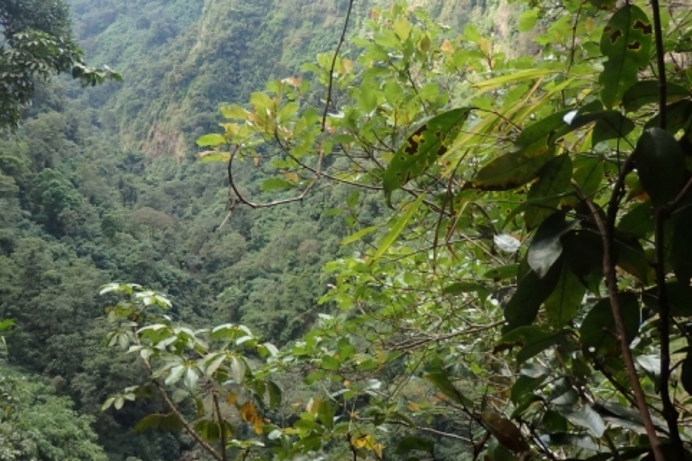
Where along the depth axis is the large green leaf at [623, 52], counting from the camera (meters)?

1.385

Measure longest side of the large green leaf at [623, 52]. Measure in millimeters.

181

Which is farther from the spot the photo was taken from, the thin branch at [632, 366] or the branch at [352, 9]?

branch

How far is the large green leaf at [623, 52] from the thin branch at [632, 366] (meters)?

0.574

